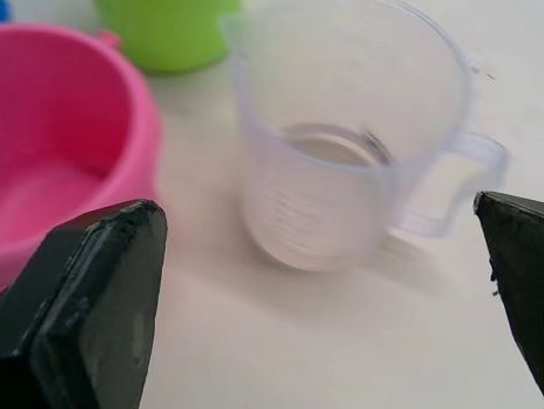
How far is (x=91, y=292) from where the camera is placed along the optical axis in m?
0.06

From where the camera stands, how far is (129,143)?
175 millimetres

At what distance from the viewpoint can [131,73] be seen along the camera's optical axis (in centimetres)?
18.5

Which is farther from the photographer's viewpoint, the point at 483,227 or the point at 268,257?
the point at 268,257

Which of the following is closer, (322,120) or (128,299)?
(128,299)

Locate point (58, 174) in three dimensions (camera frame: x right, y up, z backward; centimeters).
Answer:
(-10.9, 1.5, -23.9)

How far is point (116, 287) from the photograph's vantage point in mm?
68

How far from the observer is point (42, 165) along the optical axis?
0.24m

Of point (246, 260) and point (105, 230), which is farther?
point (246, 260)

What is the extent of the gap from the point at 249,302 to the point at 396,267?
0.07 m

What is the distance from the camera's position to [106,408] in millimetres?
64

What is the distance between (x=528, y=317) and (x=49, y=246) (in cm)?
7.9

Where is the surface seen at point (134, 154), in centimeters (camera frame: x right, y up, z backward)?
(-5.0, 1.8, -17.2)

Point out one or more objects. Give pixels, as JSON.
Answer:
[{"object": "clear cup", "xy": [346, 148]}]

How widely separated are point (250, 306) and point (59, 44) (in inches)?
5.55

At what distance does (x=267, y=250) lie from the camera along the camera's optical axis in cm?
22.6

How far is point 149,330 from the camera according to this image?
0.268 feet

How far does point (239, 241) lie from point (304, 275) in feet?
0.12
